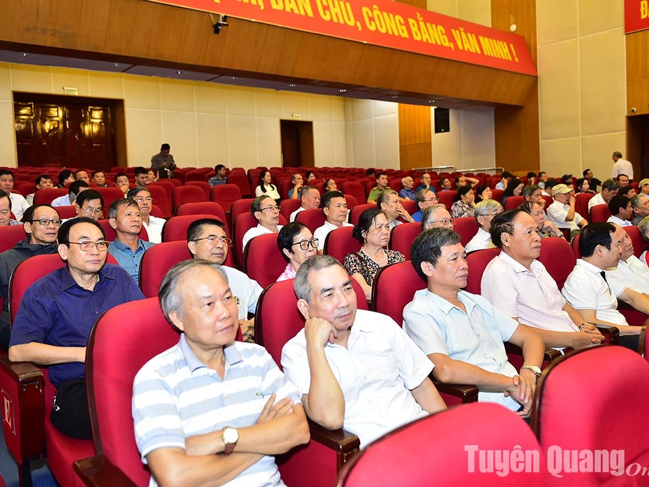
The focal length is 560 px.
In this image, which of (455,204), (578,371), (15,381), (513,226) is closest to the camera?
(578,371)

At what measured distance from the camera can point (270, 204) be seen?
3960mm

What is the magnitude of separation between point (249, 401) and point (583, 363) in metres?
0.83

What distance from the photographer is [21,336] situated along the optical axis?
6.38 feet

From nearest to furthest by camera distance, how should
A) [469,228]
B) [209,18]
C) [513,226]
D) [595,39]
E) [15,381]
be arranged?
1. [15,381]
2. [513,226]
3. [469,228]
4. [209,18]
5. [595,39]

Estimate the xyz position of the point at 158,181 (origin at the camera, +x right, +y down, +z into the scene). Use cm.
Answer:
(-211, -79, 718)

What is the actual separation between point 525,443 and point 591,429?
0.20 metres

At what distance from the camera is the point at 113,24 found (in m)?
6.64

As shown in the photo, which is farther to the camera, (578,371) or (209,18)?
(209,18)

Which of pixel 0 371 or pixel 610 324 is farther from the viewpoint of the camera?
pixel 610 324

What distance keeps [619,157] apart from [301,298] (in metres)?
10.6

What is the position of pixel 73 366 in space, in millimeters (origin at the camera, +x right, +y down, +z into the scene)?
(-884, 431, 1984)

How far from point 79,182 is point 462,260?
4062 millimetres

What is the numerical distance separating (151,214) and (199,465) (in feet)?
13.0

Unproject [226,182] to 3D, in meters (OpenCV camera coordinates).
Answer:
(-1.49, -0.93, 8.61)

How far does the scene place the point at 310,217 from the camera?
4.58 meters

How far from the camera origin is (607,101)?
11321mm

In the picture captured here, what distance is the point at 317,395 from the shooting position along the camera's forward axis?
5.07 feet

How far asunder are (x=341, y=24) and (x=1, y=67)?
641 centimetres

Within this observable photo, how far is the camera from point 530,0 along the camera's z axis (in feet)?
40.1

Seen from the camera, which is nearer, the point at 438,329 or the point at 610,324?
the point at 438,329

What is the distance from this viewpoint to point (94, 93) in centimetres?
1148

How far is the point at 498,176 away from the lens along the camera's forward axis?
10627 mm
